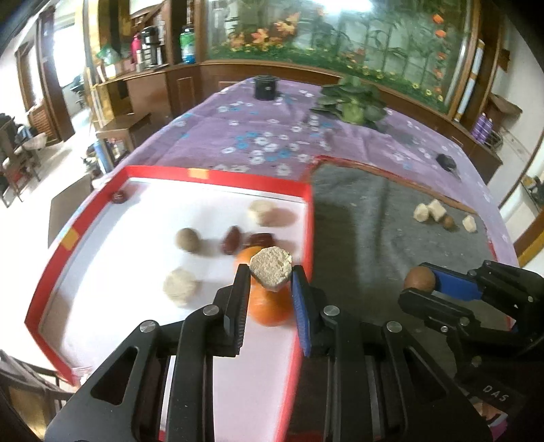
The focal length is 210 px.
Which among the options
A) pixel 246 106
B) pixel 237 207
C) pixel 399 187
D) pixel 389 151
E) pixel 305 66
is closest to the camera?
pixel 237 207

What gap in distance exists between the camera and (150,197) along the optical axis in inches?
9.04

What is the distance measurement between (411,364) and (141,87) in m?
1.733

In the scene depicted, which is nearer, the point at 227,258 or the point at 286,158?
the point at 227,258

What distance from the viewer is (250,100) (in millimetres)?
464

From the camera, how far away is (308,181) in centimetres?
26.6

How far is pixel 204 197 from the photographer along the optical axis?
23.4 centimetres

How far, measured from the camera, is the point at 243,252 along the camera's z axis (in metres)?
0.161

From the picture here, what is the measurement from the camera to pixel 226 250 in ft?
0.585

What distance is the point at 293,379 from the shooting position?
9.9 cm

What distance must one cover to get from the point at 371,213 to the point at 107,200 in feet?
1.111

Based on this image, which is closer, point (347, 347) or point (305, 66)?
point (347, 347)

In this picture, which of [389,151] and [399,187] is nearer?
[399,187]

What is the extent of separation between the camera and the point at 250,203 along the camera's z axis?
0.231 m

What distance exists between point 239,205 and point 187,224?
61mm

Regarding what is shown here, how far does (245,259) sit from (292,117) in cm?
36.2

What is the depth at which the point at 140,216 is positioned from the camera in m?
0.209

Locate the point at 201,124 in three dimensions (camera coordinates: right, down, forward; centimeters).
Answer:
(-13.5, -19.3, 36.7)

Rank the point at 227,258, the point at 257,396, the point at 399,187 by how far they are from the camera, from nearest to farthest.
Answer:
1. the point at 257,396
2. the point at 227,258
3. the point at 399,187

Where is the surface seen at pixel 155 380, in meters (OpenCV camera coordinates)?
(-0.037, 0.052, 0.046)

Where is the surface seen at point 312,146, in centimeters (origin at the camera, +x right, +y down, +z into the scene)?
(7.2, -12.9, 33.4)

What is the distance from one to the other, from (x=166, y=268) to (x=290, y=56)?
4.501 ft

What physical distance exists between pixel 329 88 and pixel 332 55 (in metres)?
0.976
